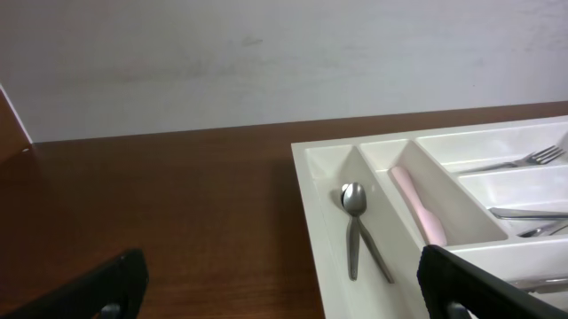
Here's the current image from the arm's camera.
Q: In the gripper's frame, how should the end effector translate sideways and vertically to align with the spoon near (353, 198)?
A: Right: 0.086 meters; down: 0.126 meters.
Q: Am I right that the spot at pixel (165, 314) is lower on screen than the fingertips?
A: Yes.
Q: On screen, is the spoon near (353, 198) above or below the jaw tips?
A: Above.
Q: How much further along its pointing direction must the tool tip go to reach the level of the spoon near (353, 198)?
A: 0.229 meters.
